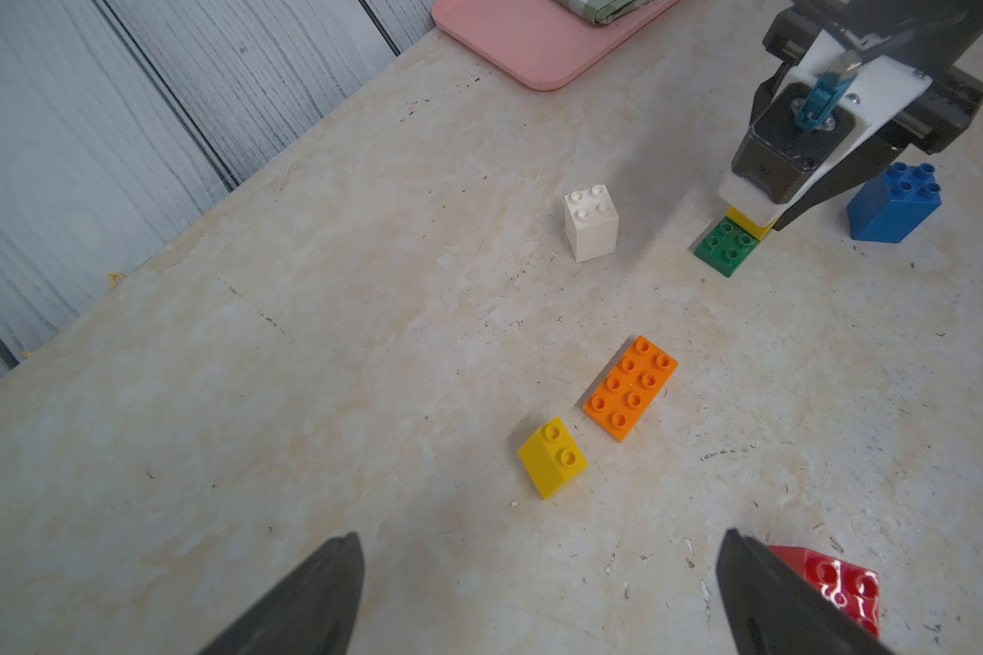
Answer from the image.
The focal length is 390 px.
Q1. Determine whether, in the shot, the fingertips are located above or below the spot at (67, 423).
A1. below

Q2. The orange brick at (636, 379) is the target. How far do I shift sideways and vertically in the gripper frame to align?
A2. right: 7.1 cm and down: 5.5 cm

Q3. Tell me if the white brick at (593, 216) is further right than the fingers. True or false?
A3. true

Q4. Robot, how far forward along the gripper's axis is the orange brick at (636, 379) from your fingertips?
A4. around 14.5 cm

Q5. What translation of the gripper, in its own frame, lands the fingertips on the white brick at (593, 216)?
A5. right: 4.8 cm, up: 2.8 cm and forward: 21.2 cm

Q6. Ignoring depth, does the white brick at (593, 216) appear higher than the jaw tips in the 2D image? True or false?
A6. true

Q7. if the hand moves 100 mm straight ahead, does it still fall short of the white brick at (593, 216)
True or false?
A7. true

